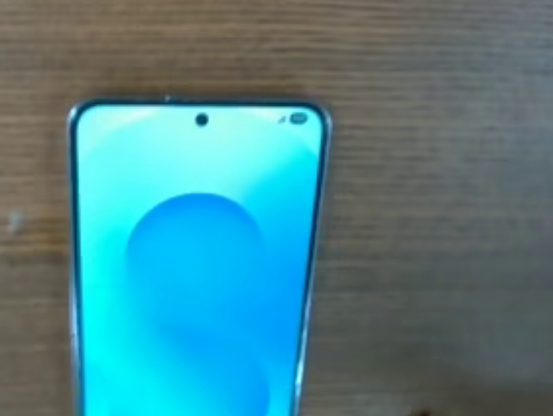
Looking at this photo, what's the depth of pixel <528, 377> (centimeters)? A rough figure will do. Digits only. 24
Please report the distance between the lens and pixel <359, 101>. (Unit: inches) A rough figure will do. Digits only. 8
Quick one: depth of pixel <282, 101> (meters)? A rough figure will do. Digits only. 0.18
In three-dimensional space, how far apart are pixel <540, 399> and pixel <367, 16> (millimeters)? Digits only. 154
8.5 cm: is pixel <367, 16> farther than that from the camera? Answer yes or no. yes
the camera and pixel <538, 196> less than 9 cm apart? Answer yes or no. no
